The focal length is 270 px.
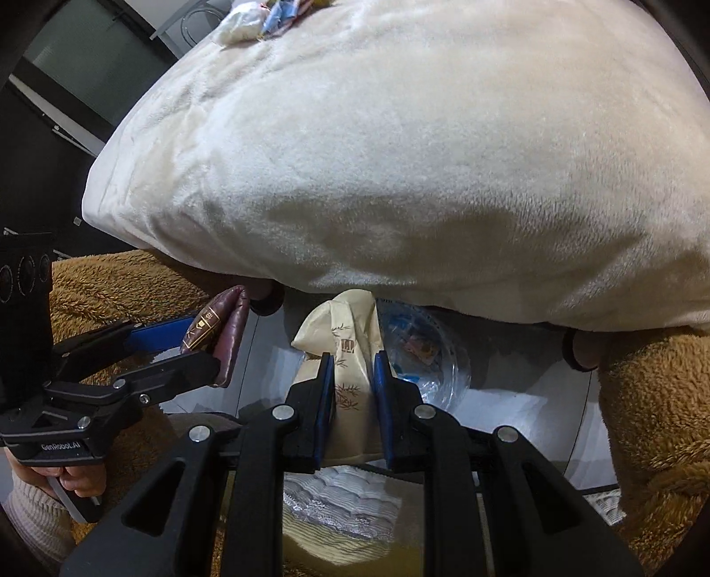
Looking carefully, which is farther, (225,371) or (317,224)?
(317,224)

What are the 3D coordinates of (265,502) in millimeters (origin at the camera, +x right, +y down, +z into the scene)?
(-19, 46, 45)

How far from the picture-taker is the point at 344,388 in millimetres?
101

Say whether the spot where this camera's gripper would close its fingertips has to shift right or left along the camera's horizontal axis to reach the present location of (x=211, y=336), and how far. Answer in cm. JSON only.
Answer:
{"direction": "left", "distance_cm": 7.2}

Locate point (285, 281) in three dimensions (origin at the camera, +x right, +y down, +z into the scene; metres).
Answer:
(-0.060, -0.012, 0.246)

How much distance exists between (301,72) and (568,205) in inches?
6.53

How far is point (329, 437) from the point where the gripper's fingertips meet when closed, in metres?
0.04

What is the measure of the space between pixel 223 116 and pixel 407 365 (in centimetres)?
47.1

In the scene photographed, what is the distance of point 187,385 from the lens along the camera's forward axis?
0.349ft

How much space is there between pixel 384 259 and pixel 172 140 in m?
0.22

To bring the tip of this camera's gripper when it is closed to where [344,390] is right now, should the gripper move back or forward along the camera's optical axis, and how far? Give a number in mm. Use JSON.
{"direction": "back", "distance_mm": 29}

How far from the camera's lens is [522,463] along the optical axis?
0.169 feet

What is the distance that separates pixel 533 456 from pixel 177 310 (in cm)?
36.0

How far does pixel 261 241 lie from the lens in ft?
0.59

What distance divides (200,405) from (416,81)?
888mm

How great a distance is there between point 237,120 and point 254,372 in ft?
2.02

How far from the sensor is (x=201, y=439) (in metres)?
0.06

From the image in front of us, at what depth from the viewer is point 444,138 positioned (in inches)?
3.72

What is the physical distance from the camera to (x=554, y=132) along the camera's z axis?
0.240 ft

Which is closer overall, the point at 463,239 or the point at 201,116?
the point at 463,239

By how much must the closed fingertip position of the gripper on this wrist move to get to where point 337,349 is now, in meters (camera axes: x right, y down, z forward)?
(-0.007, -0.014, -0.016)

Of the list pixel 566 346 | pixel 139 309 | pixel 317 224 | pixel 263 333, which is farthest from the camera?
pixel 263 333

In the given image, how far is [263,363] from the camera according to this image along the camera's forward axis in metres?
0.64

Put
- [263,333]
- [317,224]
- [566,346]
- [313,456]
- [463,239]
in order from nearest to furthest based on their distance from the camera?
[313,456] → [463,239] → [317,224] → [566,346] → [263,333]

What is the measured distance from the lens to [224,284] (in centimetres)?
41.9

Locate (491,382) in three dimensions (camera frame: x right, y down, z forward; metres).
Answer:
(0.265, 0.165, 0.449)

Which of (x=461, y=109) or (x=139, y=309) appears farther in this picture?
(x=139, y=309)
